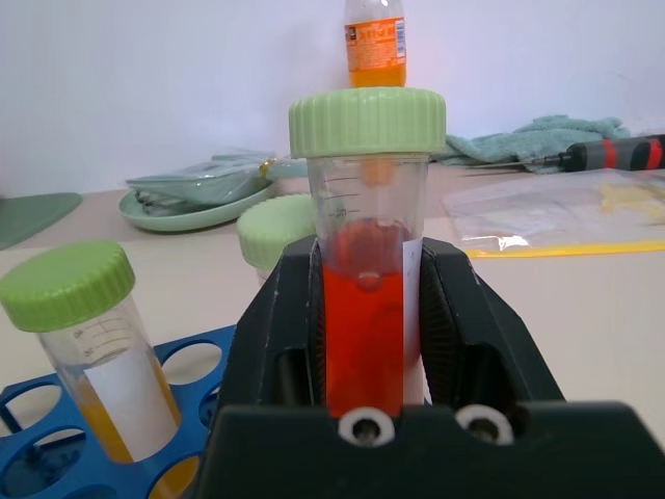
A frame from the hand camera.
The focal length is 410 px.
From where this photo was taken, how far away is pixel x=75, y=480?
13.8 cm

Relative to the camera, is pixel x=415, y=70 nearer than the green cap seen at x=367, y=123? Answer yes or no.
no

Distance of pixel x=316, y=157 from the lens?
7.9 cm

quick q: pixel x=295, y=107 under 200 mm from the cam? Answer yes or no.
yes

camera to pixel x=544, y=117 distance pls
52.4 cm

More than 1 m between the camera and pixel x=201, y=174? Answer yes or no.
no

